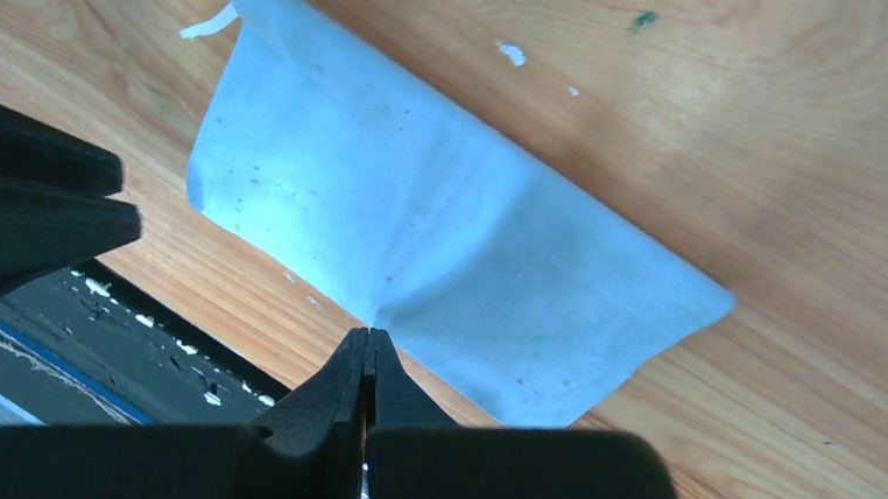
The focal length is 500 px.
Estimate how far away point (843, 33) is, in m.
0.09
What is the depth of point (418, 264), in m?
0.14
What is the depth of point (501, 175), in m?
0.12
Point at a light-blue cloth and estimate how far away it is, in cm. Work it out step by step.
Position in the image: (432, 227)
Endpoints: (220, 82), (633, 370)
Apparent span = √((633 - 220)² + (370 - 82)²) = 504 px
True span ≈ 13.6 cm
Depth = focal length × true span / apparent span = 500 × 13.6 / 504 = 13.5 cm
